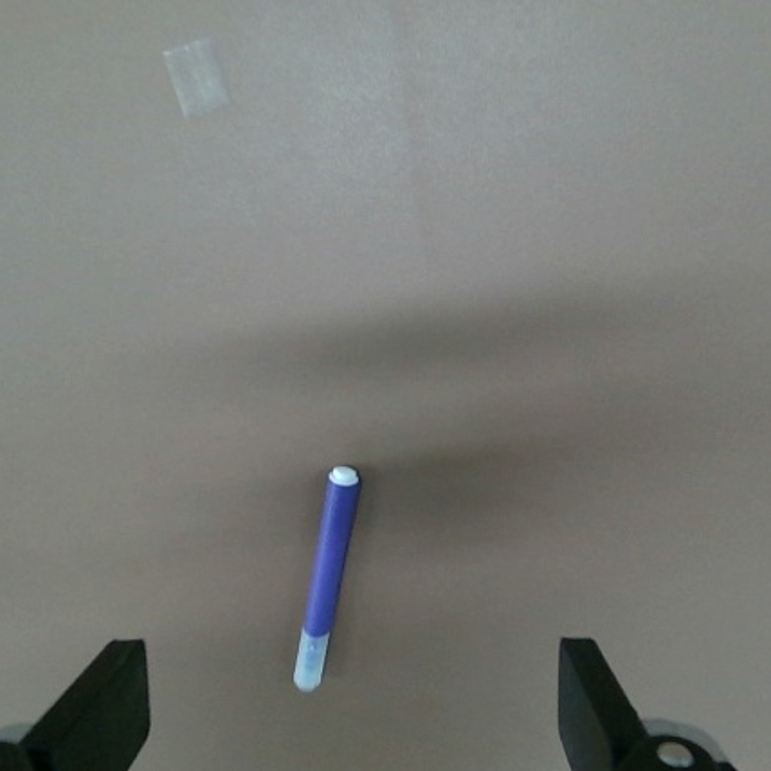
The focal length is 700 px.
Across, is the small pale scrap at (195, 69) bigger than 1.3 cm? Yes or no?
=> Yes
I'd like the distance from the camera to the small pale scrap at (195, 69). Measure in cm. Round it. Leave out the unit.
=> 32
